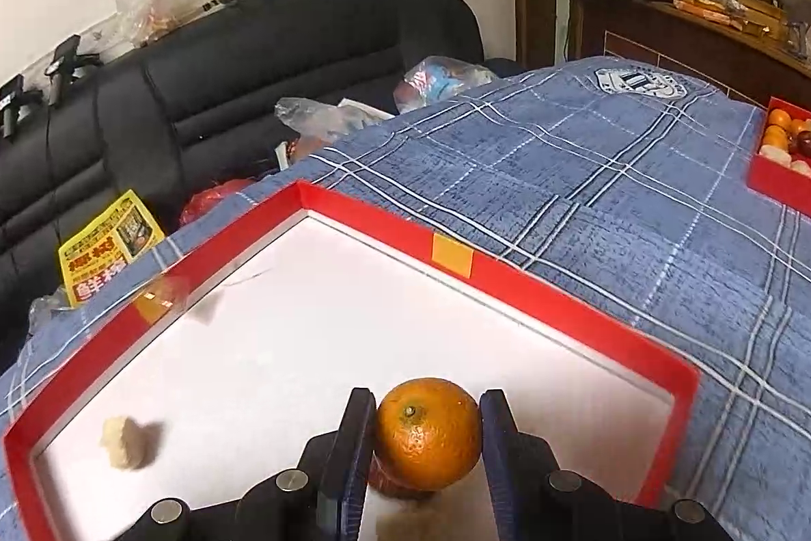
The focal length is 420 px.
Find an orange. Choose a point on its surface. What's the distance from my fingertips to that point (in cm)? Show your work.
Where the fingertips would meet: at (428, 418), depth ~ 12.9 cm
Orange: at (428, 423), depth ~ 10.4 cm
Ahead = object depth - fingertip depth = 10.4 - 12.9 = -2.5 cm
Right of the fingertips ~ 0.0 cm
Down from the fingertips ~ -0.6 cm
Total distance = sqrt(ahead**2 + right**2 + down**2) = sqrt((-2.5)**2 + 0.0**2 + (-0.6)**2) = 2.6 cm
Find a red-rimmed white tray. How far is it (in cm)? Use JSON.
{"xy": [318, 296], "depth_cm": 22.8}
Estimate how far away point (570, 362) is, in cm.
18.9
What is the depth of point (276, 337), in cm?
21.1
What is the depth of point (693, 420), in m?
0.166
